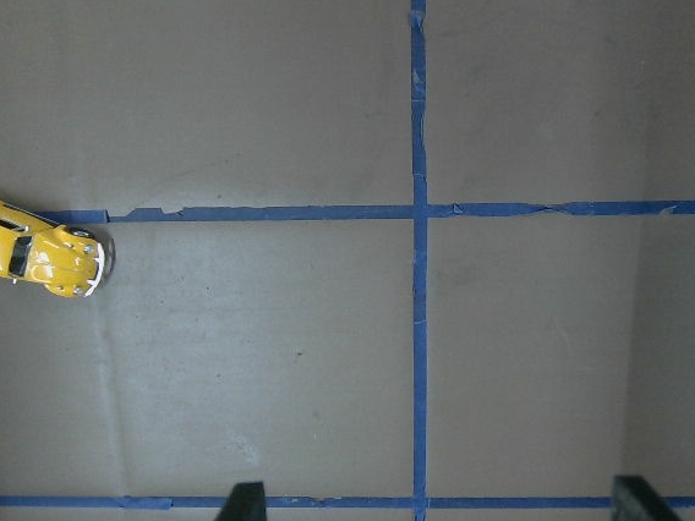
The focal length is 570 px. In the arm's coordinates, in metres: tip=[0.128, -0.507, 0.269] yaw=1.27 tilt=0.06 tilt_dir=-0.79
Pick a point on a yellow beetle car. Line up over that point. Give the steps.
Yellow beetle car: at (49, 253)
Where the gripper would land: (418, 305)
Error right in the image ≈ -0.262 m
Error up in the image ≈ 0.049 m
Image right, in the arm's axes = (cos(yaw), sin(yaw)) = (cos(1.27), sin(1.27)) = (0.296, 0.955)
Image up, in the arm's axes = (-sin(yaw), cos(yaw)) = (-0.955, 0.296)
Move = error right * image right + error up * image up = -0.262 * (0.296, 0.955) + 0.049 * (-0.955, 0.296) = (-0.124, -0.236) m
New position = tip + move = (0.128, -0.507) + (-0.124, -0.236) = (0.004, -0.743) m
Length of the move = sqrt((-0.124)^2 + (-0.236)^2) = 0.267 m
Lined up before the move (within 0.02 m)? 0.267 >= 0.02, so no
